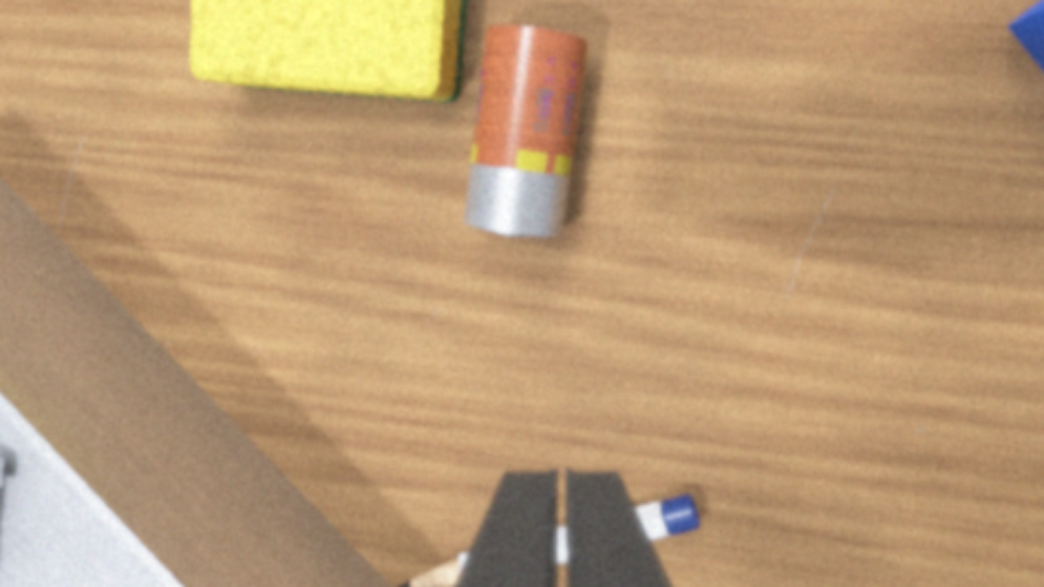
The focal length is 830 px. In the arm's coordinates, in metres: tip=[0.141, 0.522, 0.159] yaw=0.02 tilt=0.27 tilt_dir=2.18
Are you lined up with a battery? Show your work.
Battery: at (526, 131)
Spot straight below the gripper: (620, 345)
Gap right in the image ≈ -0.021 m
Gap up in the image ≈ 0.057 m
Image right, in the arm's axes = (cos(yaw), sin(yaw)) = (cos(0.02), sin(0.02)) = (1.000, 0.020)
Image up, in the arm's axes = (-sin(yaw), cos(yaw)) = (-0.020, 1.000)
Move = gap right × image right + gap up × image up = -0.021 × (1.000, 0.020) + 0.057 × (-0.020, 1.000) = (-0.022, 0.057) m
New position = tip + move = (0.141, 0.522) + (-0.022, 0.057) = (0.119, 0.579) m
Length of the move = √((-0.022)² + 0.057²) = 0.061 m
Lined up (within 0.02 m)? 0.061 ≥ 0.02, so no
